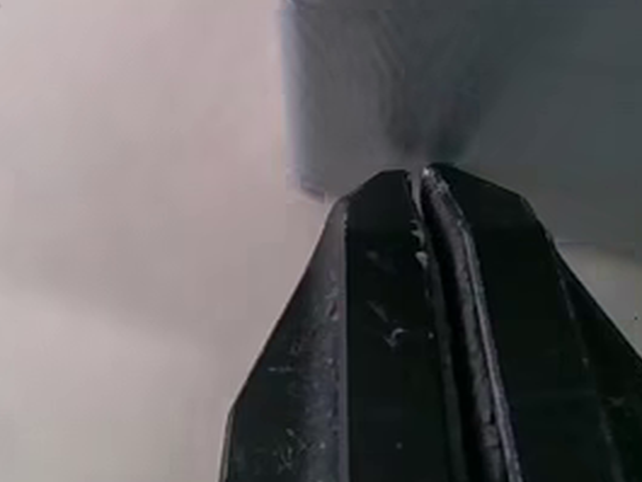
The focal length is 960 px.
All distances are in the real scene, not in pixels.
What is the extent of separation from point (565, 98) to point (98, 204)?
0.197 feet

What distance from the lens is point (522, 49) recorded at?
7.3 centimetres

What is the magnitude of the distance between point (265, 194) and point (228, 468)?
0.187 ft

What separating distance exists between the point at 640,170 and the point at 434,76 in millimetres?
23

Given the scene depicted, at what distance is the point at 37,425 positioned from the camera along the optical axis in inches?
4.17

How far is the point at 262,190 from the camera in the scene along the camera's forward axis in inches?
4.57

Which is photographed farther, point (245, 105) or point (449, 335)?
point (245, 105)

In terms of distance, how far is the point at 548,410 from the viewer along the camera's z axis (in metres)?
0.063

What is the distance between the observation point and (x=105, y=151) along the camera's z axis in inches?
4.62

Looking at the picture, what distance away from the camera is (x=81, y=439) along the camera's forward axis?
106 millimetres

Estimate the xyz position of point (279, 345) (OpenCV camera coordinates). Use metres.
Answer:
(-0.003, 0.007, 0.072)

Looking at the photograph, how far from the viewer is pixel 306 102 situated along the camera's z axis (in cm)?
8.7

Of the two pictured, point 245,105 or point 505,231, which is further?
point 245,105

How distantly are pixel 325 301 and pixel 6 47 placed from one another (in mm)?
69

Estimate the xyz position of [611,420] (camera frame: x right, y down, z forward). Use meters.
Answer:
(0.019, 0.012, 0.064)

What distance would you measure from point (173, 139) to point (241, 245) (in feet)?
0.054

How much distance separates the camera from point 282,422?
6.5 centimetres

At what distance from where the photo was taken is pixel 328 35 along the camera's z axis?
7.6cm

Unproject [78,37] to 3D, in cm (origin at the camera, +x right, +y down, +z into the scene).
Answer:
(-3.2, -2.7, 12.3)

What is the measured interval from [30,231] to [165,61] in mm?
27

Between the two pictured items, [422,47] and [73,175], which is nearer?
[422,47]
